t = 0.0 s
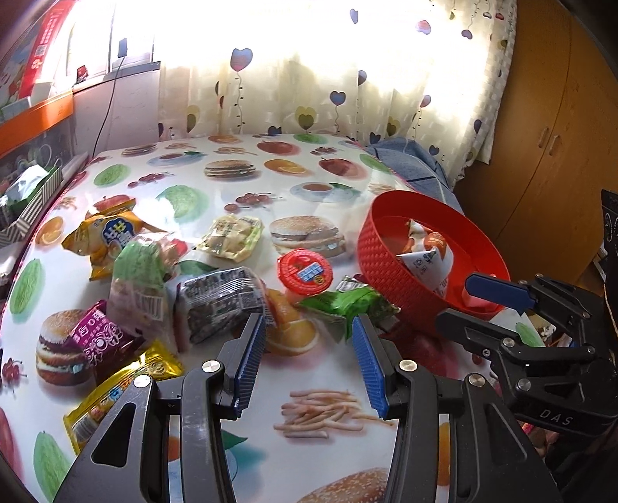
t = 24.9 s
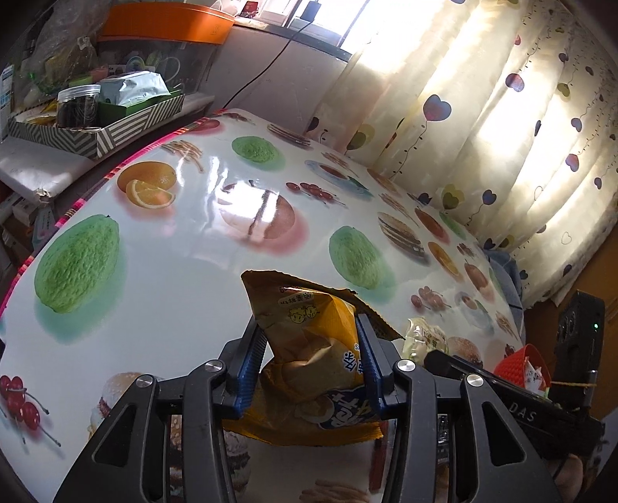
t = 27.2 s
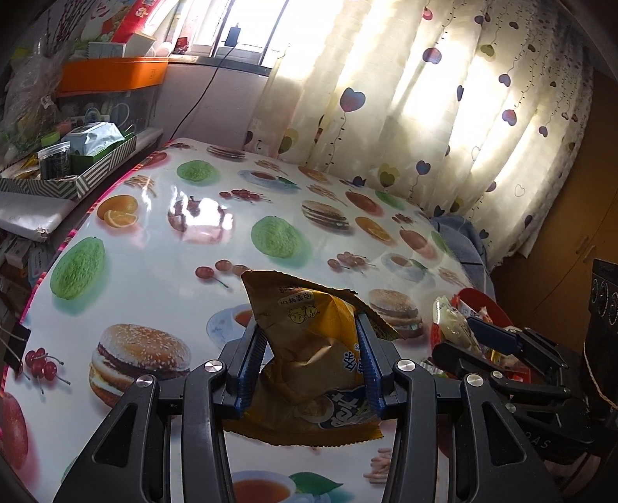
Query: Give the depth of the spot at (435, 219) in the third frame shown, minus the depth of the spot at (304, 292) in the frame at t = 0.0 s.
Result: 549 millimetres
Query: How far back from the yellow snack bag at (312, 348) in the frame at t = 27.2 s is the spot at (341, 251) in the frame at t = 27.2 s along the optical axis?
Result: approximately 255 millimetres
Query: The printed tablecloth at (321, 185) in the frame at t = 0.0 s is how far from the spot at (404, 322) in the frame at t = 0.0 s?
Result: approximately 260 millimetres
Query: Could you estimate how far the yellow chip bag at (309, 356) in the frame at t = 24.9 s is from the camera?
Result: approximately 92 millimetres
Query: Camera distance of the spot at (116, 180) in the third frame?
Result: approximately 342 millimetres
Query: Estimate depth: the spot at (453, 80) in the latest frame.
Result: approximately 424 millimetres
